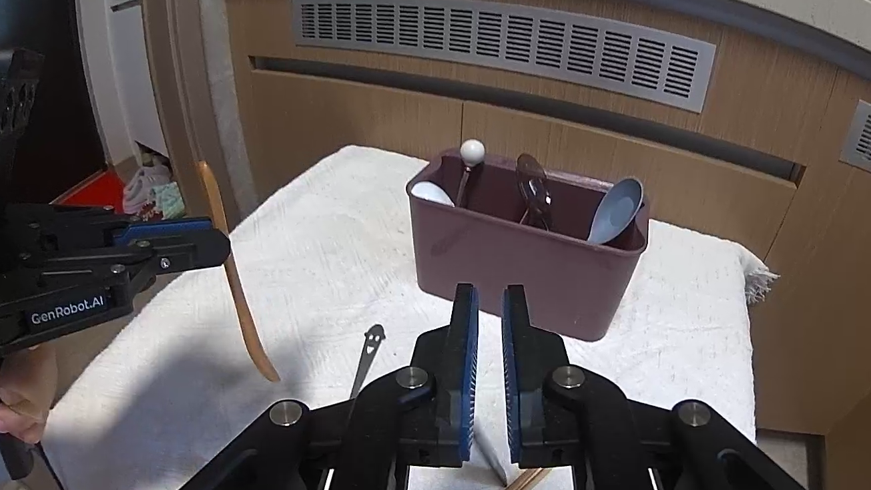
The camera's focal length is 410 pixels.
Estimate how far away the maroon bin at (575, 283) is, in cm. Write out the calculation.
Actual span ≈ 17.5 cm
Edge pixels: (410, 208), (632, 272)
Span in the image = √((632 - 410)² + (272 - 208)²) = 231 px
Distance = focal length × actual span / span in the image = 410 × 17.5 / 231 = 31.1 cm
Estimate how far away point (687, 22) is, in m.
0.37
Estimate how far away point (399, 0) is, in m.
0.48
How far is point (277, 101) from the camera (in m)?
0.66
